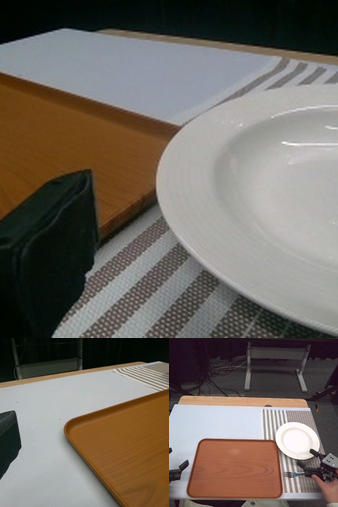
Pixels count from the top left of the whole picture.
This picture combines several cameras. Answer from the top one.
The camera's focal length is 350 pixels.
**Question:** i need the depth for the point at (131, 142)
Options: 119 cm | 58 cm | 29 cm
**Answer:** 29 cm

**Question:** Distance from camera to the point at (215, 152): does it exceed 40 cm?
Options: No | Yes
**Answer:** No

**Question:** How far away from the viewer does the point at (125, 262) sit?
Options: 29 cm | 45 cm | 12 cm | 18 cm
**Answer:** 18 cm

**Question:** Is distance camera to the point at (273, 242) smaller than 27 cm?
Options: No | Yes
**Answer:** Yes

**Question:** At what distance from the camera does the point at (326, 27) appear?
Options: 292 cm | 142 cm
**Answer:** 142 cm

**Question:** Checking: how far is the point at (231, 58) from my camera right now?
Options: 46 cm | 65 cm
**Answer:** 46 cm

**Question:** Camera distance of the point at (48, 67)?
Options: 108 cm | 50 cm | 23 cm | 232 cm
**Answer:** 50 cm

